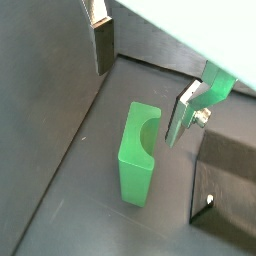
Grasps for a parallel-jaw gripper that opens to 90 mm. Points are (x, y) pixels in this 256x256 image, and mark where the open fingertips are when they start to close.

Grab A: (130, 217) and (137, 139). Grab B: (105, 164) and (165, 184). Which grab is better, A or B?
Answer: B

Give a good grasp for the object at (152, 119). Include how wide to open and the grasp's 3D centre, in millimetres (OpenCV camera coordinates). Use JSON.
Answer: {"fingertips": [[125, 120], [155, 188]], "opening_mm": 78, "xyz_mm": [17, 20, 191]}

